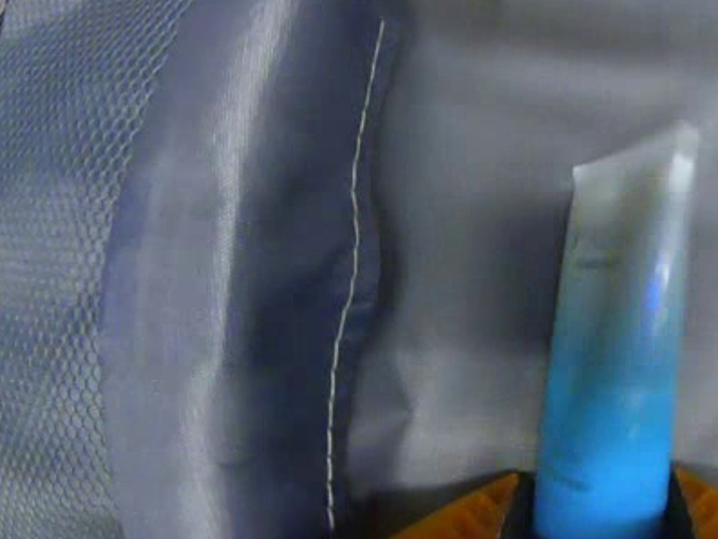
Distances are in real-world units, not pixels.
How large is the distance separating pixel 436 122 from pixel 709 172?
7.9cm

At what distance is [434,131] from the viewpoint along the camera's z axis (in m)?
0.15

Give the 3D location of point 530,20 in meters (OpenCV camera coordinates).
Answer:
(0.045, -0.084, 0.150)

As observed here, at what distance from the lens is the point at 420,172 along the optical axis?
5.77 inches

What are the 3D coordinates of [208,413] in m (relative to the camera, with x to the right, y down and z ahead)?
(-0.029, 0.028, 0.100)

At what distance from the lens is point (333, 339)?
0.12 metres

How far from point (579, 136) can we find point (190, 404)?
0.402ft

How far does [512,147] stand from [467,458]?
0.311 ft

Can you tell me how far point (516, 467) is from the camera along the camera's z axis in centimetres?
13.9

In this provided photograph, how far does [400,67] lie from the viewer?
0.15 m

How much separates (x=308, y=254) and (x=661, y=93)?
0.11 meters

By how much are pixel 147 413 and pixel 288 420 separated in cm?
2.9

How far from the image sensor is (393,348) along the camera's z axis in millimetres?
143

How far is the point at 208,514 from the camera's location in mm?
99

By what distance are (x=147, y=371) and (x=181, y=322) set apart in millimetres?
13

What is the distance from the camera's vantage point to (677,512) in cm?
11.0

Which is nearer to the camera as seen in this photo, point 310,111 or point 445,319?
point 310,111

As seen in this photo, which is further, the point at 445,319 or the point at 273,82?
the point at 445,319

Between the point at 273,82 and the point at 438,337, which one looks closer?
the point at 273,82

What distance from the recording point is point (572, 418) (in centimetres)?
12.1

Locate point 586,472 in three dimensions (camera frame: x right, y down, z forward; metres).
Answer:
(0.048, 0.054, 0.117)
